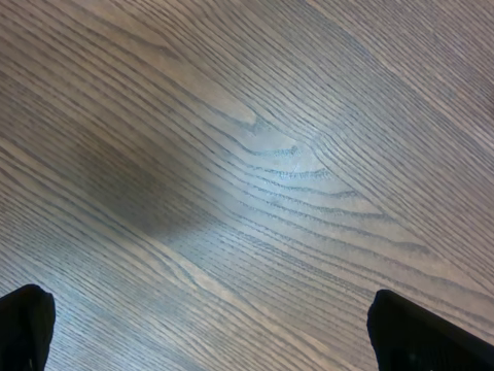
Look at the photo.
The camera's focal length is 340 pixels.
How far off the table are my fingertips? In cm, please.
17 cm

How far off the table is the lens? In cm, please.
26 cm

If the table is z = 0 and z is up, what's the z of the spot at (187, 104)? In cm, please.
0 cm

